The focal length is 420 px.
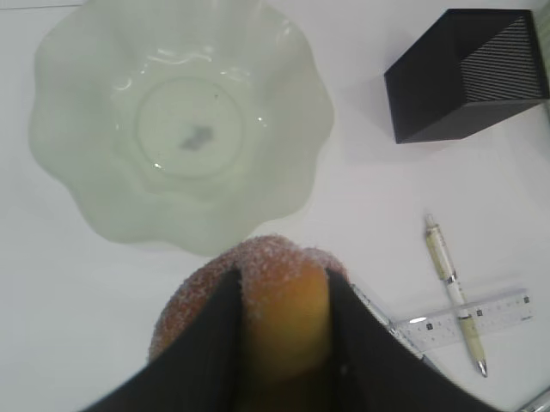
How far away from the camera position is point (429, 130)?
0.36 m

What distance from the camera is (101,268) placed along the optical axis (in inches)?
13.11

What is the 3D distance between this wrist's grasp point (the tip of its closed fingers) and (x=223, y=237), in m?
0.21

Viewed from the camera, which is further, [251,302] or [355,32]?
[355,32]

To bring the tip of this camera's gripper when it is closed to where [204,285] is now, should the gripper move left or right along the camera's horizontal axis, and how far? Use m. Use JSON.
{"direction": "left", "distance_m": 0.022}

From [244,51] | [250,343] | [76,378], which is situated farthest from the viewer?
[244,51]

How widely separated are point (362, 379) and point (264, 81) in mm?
323

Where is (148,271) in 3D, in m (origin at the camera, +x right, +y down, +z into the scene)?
(-0.102, 0.064, 0.339)

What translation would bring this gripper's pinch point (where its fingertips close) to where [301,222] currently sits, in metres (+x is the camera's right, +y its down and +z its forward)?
(0.020, -0.004, 0.249)

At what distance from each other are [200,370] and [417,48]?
33.8cm

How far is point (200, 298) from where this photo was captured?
0.379 ft

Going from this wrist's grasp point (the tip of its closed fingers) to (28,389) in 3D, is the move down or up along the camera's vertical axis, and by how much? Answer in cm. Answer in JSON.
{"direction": "down", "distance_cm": 11.3}

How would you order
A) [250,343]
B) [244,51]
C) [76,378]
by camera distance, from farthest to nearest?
[244,51] > [76,378] > [250,343]

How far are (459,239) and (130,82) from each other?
1.060 feet

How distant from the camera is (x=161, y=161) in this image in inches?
13.88

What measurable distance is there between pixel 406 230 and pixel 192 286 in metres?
0.30

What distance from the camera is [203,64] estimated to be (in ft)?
1.21

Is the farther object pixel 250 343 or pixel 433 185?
pixel 433 185

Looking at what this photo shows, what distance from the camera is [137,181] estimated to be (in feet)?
1.12

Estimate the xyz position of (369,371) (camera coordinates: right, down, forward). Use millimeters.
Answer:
(16, 31, 72)

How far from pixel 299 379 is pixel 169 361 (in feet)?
0.11

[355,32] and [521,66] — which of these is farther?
[355,32]

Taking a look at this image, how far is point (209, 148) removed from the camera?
36.2 centimetres

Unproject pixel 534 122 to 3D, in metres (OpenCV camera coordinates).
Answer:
(0.262, -0.070, 0.433)

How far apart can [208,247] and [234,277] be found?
0.21 metres

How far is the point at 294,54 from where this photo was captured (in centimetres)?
34.3

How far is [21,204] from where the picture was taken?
1.082 feet
